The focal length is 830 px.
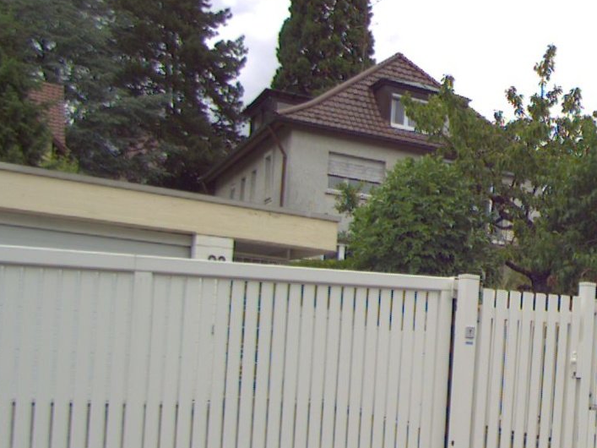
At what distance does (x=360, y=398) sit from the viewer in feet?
19.3

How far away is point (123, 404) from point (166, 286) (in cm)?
73

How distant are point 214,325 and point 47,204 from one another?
20.3 ft

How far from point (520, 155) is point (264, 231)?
4047 millimetres

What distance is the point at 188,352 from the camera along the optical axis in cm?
553

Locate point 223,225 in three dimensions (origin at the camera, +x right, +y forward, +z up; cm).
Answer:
(-96, 1195, -3)

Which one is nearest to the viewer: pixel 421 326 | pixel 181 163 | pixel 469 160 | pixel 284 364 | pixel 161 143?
pixel 284 364

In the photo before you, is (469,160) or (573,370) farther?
(469,160)

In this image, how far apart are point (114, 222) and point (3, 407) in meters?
6.69

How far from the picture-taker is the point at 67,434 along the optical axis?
17.1ft

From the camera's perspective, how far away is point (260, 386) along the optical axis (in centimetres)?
565

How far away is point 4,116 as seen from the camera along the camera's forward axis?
18.8m

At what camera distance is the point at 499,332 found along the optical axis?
20.2 feet

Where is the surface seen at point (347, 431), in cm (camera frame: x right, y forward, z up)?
(33, 583, -139)

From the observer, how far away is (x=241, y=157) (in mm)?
34481

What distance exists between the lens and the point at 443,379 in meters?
5.97

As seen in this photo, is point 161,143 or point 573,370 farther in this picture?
point 161,143

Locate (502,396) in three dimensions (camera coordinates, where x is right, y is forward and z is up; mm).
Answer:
(1525, 6123, -1242)

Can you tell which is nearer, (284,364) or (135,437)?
(135,437)

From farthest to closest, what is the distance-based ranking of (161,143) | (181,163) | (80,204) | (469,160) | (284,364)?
(181,163) → (161,143) → (469,160) → (80,204) → (284,364)

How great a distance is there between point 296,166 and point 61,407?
2344 cm

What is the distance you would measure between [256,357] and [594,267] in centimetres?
409

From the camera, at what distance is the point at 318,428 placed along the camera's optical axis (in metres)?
5.74
